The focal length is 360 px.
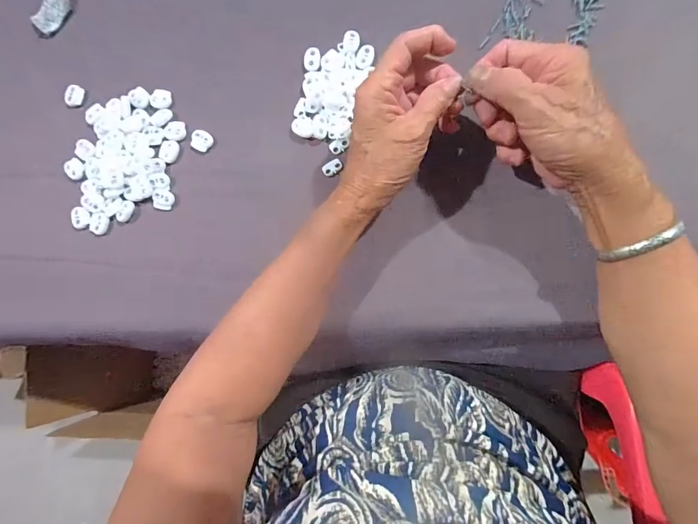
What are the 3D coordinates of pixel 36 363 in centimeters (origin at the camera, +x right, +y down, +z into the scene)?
(-56.2, 18.2, 64.9)

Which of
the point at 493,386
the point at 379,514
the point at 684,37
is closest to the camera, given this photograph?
the point at 379,514

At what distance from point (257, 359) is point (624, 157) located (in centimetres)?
29.4

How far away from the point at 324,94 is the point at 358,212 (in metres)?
0.140

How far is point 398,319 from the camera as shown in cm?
34.5

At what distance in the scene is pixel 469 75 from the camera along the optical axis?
10.81 inches

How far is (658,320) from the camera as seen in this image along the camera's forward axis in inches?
10.08

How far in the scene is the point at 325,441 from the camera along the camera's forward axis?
1.080 feet

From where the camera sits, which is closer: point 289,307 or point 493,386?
point 289,307

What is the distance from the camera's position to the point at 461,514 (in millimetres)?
229

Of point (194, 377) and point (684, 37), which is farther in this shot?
point (684, 37)

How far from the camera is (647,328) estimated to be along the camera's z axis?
0.860 feet

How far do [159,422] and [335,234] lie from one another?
0.199 metres

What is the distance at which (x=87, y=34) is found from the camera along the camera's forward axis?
1.369 feet

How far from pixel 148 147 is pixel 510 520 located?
0.432 m

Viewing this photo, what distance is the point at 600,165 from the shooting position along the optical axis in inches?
9.37

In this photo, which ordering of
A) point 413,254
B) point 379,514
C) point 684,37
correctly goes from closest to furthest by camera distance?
point 379,514, point 413,254, point 684,37

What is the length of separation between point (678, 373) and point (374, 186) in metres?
0.248

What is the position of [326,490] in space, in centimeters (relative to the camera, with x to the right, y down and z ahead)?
(-1.6, 16.1, 25.4)

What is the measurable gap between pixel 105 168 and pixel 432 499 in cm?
40.4

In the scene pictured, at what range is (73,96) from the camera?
1.268ft

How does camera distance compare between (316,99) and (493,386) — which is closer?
(316,99)

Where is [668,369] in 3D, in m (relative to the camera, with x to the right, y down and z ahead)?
(0.225, 0.075, 0.257)
